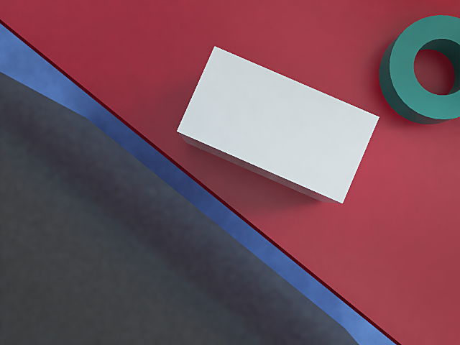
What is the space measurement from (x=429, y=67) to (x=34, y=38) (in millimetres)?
237

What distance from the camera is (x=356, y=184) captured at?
0.920 ft

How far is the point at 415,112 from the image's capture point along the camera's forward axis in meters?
0.26

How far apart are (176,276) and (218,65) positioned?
147 mm

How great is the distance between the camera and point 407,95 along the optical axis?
0.865ft

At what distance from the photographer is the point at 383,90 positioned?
28.0 centimetres

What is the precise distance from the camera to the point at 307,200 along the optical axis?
0.919 feet

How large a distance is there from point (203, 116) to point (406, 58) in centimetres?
12.2

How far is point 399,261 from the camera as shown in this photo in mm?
278

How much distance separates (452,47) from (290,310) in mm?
393

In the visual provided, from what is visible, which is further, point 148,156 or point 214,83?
point 148,156

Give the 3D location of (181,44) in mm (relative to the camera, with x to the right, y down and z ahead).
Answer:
(-29, -77, 285)

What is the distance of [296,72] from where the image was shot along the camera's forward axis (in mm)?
284

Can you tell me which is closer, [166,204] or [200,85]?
[200,85]

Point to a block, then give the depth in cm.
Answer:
(277, 127), 23.2 cm

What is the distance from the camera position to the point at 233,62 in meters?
0.23

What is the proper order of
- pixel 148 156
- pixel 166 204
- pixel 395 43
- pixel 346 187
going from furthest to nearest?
pixel 148 156
pixel 166 204
pixel 395 43
pixel 346 187

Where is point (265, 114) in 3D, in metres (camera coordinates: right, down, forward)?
(0.017, -0.028, 0.232)
